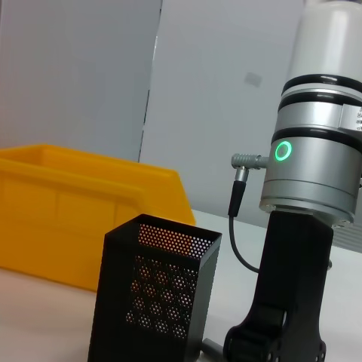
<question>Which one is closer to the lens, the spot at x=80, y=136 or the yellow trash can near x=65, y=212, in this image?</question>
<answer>The yellow trash can near x=65, y=212.</answer>
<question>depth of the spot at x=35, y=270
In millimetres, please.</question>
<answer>485 millimetres.</answer>
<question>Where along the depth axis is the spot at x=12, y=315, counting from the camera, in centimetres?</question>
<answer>41.0 centimetres.</answer>
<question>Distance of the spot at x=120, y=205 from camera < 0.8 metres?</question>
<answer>Yes.</answer>
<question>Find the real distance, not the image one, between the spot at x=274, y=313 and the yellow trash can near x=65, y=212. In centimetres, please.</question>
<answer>25.3 centimetres.</answer>
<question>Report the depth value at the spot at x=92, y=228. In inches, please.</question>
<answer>18.1 inches.</answer>
